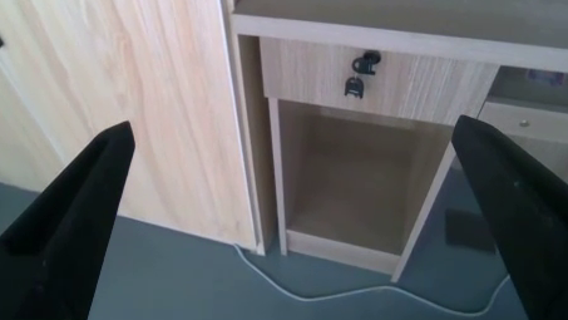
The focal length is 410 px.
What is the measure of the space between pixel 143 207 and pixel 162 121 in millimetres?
327

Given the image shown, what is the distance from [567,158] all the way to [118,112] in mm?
1069

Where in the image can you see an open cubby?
(354, 187)

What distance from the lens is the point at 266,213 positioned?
35.69 inches

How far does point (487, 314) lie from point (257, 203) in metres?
0.588

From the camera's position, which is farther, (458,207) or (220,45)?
(458,207)

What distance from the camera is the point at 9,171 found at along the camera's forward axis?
0.970 metres

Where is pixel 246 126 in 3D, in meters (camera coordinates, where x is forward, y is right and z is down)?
(0.662, -0.061, -0.054)

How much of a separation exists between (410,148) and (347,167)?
0.169 m

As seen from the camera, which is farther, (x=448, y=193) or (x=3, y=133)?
(x=448, y=193)

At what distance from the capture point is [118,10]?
52.7 centimetres

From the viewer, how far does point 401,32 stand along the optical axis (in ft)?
1.556

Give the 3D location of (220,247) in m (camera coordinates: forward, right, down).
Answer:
(1.038, -0.162, 0.222)

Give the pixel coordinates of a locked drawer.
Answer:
[360,74]

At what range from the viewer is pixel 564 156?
3.507ft

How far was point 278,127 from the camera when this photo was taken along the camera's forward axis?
2.227 feet

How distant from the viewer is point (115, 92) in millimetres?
649

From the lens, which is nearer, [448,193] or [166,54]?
[166,54]

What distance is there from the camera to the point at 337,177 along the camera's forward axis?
1.030 meters
